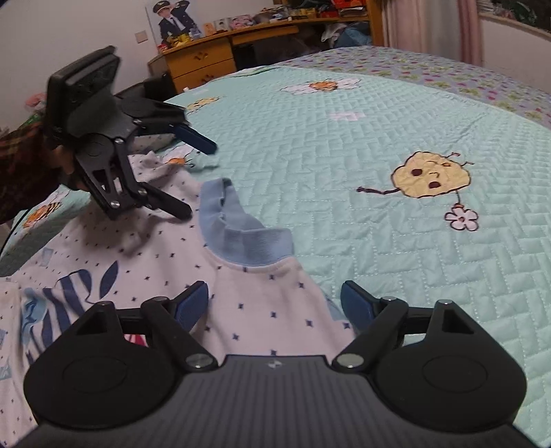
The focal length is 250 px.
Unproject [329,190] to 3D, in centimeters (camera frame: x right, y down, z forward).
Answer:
(4.8, -3.1, 22.7)

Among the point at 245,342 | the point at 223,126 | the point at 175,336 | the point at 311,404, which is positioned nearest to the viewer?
the point at 311,404

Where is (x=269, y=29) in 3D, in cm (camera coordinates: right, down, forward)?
(-4.5, -135.7, 141.9)

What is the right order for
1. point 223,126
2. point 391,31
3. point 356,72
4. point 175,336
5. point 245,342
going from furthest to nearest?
point 391,31, point 356,72, point 223,126, point 245,342, point 175,336

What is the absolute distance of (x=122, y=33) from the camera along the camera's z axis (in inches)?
48.19

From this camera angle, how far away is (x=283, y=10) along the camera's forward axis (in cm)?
167.8

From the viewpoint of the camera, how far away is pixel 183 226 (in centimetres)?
21.4

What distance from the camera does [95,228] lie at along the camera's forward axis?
24.0 centimetres

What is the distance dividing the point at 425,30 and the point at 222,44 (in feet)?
4.828

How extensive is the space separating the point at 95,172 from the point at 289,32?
1913 mm

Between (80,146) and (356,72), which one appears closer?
(80,146)

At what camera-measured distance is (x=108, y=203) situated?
0.544 ft

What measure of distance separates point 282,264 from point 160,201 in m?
0.121

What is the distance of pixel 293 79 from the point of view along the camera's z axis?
0.629 metres

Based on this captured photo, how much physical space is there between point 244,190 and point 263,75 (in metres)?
0.655

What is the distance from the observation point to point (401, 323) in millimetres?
75

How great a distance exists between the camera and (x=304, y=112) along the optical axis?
0.398m

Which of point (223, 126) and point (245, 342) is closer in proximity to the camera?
point (245, 342)

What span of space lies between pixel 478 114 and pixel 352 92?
0.842 ft

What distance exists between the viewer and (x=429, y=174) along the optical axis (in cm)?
21.8

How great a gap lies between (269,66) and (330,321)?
3.010 feet

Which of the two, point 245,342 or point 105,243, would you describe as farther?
point 105,243

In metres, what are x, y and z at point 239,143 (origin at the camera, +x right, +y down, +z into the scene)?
(-0.051, -0.113, 0.348)
